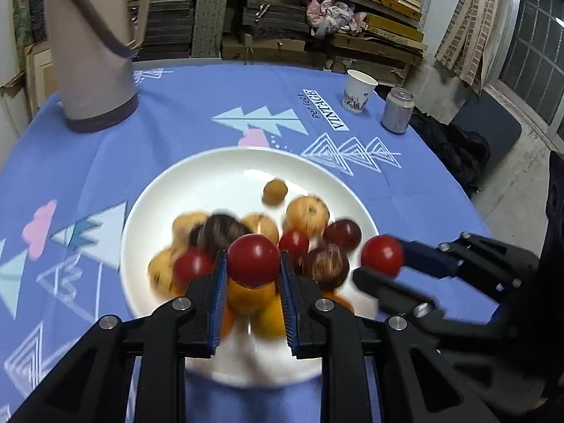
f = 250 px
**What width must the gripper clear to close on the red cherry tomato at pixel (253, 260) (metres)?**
0.024 m

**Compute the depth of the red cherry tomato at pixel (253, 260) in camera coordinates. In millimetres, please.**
105 mm

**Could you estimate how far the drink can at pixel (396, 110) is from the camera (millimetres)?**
430 mm

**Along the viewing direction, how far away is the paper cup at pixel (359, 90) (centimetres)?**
45.6 cm

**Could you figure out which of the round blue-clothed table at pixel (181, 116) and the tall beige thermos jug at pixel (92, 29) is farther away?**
the round blue-clothed table

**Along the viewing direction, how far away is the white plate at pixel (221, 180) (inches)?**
11.4 in

